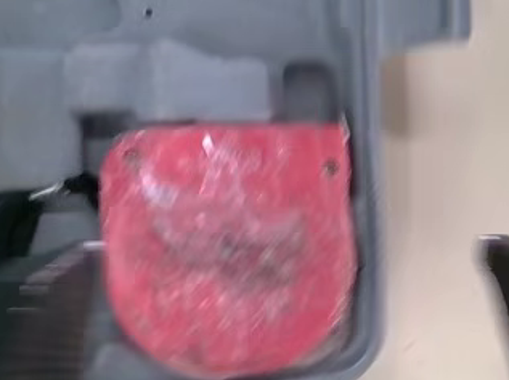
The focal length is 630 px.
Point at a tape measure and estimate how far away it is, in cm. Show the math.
Pixel: (225, 246)
Endpoints: (222, 124), (235, 377)
Size in pixels = √((235 − 222)² + (377 − 124)²) = 253 px
True size ≈ 5.8 cm
Depth = focal length × true size ÷ size in pixels = 630 × 5.8 ÷ 253 = 14.4 cm
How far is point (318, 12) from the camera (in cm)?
15.5
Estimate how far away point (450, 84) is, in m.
0.169
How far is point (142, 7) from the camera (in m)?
0.149
